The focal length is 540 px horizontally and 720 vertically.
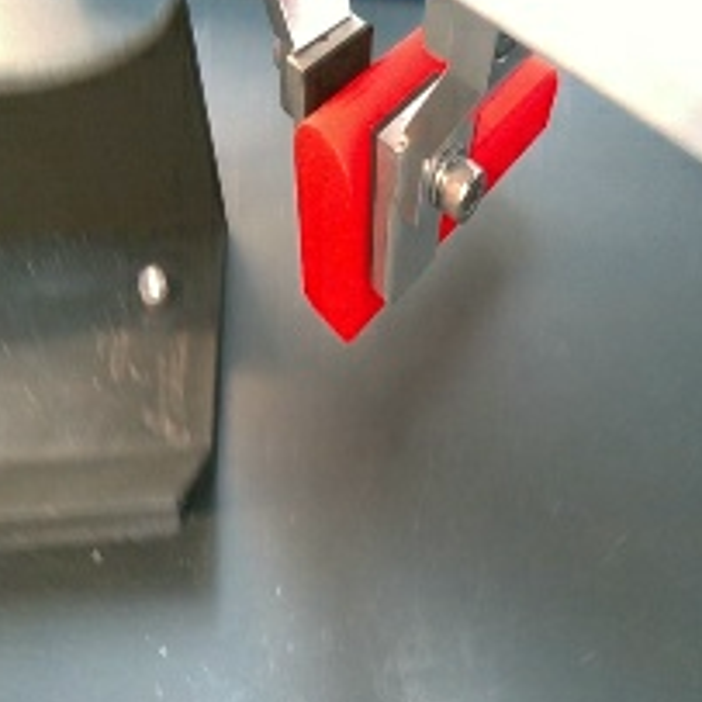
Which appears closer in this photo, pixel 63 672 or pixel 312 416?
pixel 63 672

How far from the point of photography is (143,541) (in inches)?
6.21

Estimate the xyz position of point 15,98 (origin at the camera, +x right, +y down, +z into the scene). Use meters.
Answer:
(-0.103, -0.058, 0.160)

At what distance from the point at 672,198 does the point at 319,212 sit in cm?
16.5

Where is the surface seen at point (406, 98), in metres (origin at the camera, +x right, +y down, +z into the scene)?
(0.013, -0.045, 0.129)

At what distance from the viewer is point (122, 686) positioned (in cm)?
14.1

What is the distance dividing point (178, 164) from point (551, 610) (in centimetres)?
15.7

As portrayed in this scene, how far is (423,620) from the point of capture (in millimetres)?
150

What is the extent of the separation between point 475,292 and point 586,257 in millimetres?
46

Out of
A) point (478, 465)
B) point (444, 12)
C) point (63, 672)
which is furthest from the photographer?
point (478, 465)

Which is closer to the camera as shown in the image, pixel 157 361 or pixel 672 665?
pixel 672 665

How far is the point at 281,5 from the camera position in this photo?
0.12 meters

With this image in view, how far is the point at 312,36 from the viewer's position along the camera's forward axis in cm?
12.9

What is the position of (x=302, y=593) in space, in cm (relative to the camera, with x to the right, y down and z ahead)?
(-1.4, 5.1, 15.2)

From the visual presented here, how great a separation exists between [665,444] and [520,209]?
8.5 cm

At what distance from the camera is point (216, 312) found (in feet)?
0.61

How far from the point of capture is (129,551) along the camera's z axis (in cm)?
15.6

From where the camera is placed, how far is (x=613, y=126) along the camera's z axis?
23.9 centimetres

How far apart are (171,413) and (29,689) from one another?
6.6 centimetres

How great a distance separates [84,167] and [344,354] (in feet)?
0.33

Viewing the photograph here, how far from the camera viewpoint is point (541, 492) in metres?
0.17

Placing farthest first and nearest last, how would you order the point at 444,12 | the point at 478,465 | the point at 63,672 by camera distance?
the point at 478,465 → the point at 63,672 → the point at 444,12

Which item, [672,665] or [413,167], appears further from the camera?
[672,665]
